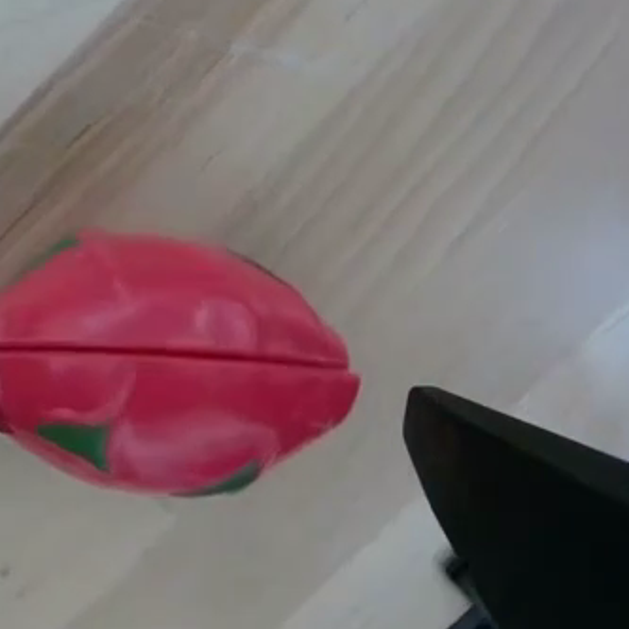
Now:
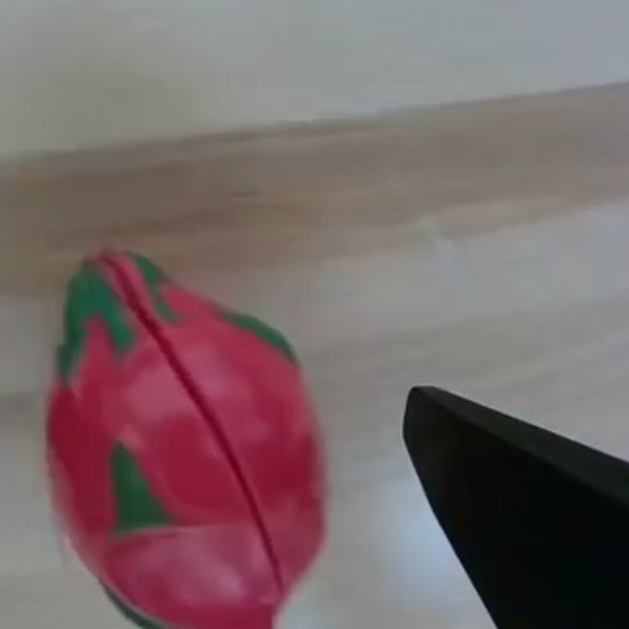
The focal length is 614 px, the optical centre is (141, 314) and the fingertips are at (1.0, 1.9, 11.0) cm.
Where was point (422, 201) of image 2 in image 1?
[221, 34]
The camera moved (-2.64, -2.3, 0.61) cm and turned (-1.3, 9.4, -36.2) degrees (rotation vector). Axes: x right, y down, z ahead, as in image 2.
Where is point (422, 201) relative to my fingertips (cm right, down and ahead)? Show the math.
Same point in image 1: (221, 34)
Lens distortion: small
With the camera's turn undone = (221, 34) rotated by (1.3, -9.4, 36.2) degrees = (277, 96)
Shift in x = 277 - 422 = -145 px
Pixels from centre = 277 - 141 = 136 px
Depth = (focal length * move right - pixels from centre * move ahead) / shift = (614 * (-2.64) - 136 * 0.61) / (-145) = (-1620.96 - 82.96) / (-145) = -1703.92 / (-145) = 11.8 cm
Right of the camera = (x - centre x) * depth / focal length = (422 - 141) * 11.8 / 614 = 5.4 cm
Down from the camera = (y - centre y) * depth / focal length = (201 - 314) * 11.8 / 614 = -2.2 cm
Offset = (right, down, depth) - fingertips = (5.4, -2.2, 11.8) - (1.0, 1.9, 11.0) = (4.4, -4.1, 0.8) cm
Between the fingers? no
